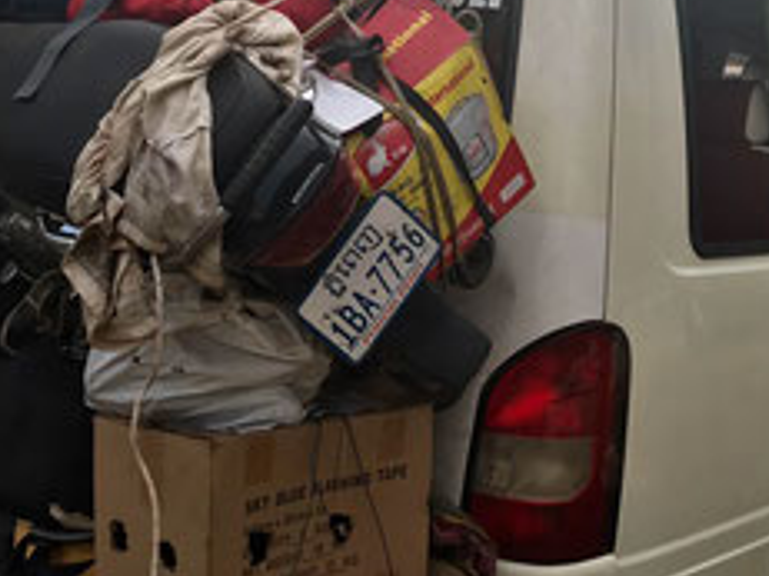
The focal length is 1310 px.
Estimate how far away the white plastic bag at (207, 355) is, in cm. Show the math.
Edges: (89, 349), (327, 377)
Real size ≈ 35.1 cm
Size in the image = √((327 - 89)² + (377 - 349)²) = 240 px
Distance from the camera = focal length × real size / size in the image = 1310 × 35.1 / 240 = 191.6 cm
